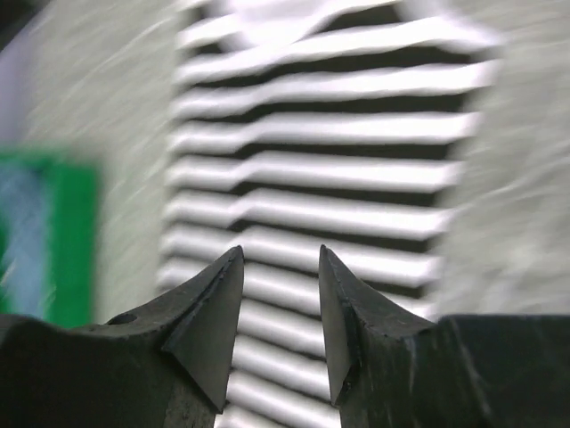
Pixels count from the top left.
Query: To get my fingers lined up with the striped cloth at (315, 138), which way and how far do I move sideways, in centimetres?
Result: I'd say 2.5 centimetres right.
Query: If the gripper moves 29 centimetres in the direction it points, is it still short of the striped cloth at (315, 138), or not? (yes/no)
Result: No.
